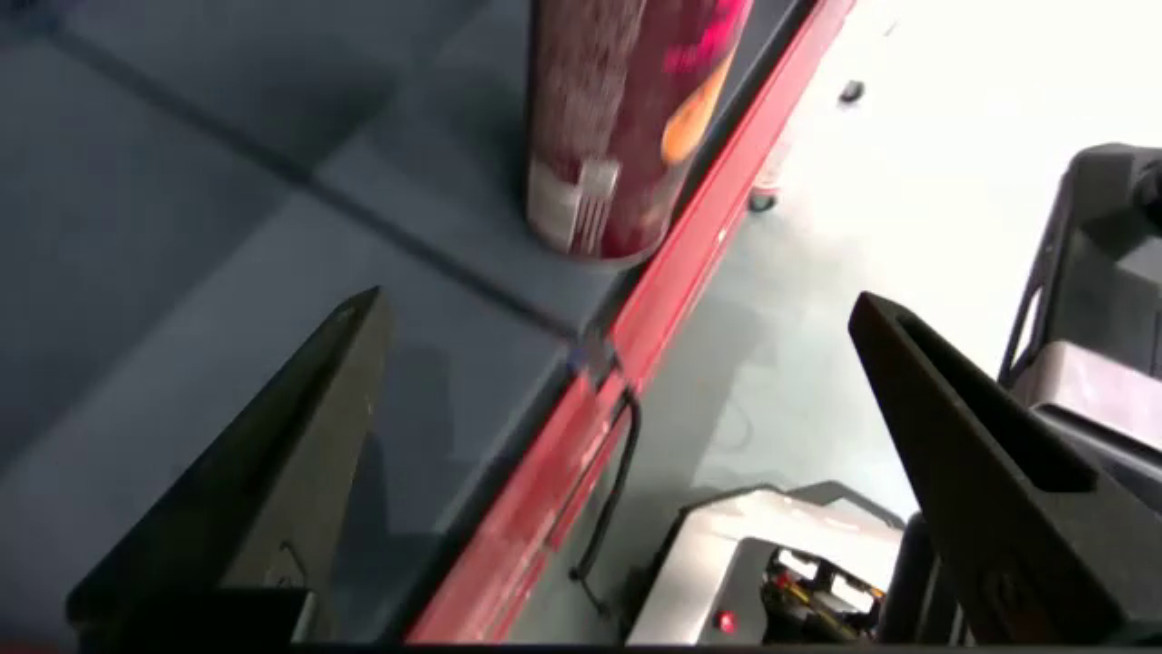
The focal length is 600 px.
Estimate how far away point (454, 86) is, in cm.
28.3
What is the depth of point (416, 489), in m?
0.21
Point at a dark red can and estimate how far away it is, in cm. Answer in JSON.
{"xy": [630, 55], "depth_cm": 16.2}
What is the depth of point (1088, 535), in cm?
7.3
